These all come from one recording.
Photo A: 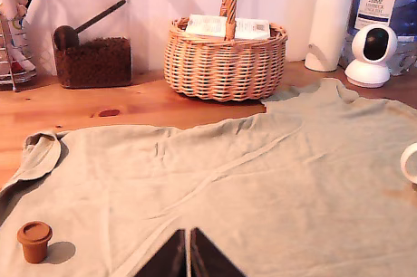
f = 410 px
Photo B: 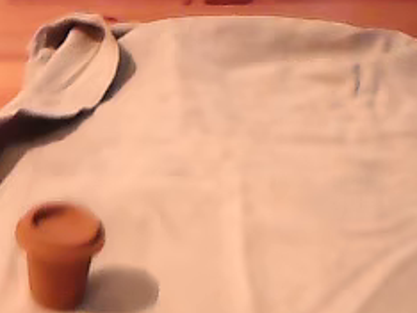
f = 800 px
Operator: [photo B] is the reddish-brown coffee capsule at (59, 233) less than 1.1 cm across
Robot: no
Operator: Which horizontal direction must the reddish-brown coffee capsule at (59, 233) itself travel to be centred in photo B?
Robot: right
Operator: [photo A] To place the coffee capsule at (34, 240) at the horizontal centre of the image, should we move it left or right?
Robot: right
